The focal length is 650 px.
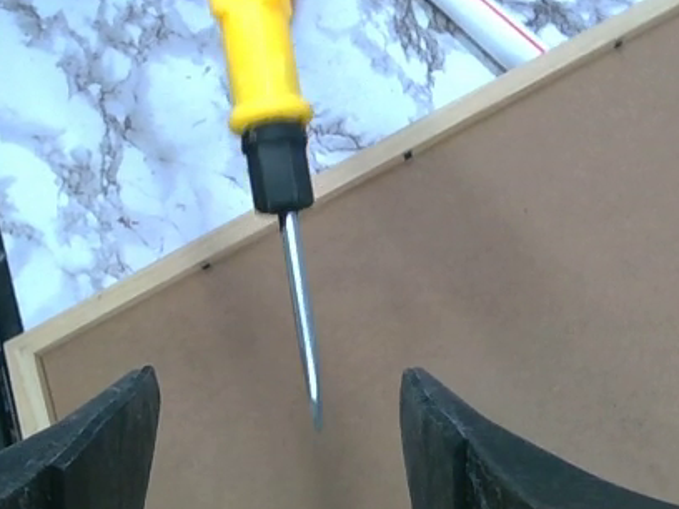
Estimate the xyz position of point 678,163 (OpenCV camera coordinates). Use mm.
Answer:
(158, -42, 317)

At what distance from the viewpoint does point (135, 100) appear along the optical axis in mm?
456

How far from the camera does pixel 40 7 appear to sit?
0.547m

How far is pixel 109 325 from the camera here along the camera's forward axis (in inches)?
13.02

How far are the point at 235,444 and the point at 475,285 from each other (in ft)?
0.429

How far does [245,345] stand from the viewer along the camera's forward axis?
310 mm

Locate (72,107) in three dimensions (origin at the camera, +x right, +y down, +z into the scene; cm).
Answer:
(-19.1, -10.5, 46.3)

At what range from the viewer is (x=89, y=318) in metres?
0.331

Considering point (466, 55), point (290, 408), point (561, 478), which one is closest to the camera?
point (561, 478)

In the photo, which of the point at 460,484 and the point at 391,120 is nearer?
the point at 460,484

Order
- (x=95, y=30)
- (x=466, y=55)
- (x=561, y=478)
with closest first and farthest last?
(x=561, y=478) → (x=466, y=55) → (x=95, y=30)

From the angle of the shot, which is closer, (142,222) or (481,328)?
(481,328)

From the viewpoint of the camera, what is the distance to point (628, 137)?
1.086 feet

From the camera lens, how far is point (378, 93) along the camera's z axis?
424 mm

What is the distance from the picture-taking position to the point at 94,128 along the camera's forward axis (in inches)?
17.52

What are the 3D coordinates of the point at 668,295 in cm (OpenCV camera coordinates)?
(13.9, 1.8, 28.2)

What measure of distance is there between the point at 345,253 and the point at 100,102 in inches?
9.56

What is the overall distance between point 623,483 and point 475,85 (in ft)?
0.845

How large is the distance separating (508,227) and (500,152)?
4.6 cm

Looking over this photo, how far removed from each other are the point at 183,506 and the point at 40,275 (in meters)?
0.179

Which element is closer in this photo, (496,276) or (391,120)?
(496,276)

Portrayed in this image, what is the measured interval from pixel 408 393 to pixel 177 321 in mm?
215

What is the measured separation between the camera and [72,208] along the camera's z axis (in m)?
0.404
